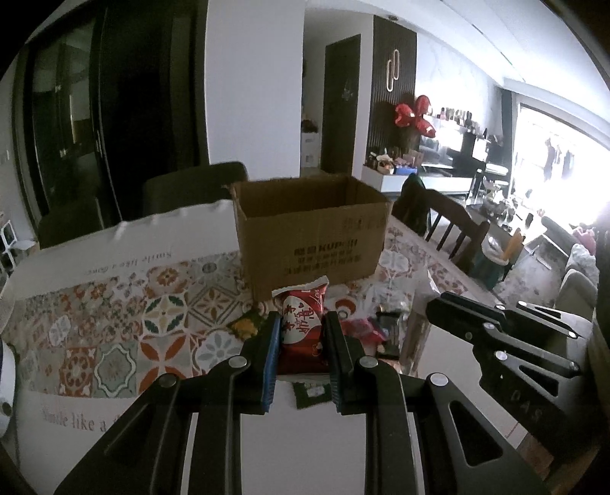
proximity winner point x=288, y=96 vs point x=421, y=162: Point x=288, y=96.
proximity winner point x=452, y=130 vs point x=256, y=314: Point x=256, y=314.
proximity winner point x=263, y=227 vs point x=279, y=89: Point x=263, y=227.
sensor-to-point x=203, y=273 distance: 42.6 centimeters.
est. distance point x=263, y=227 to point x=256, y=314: 13.5 centimeters.
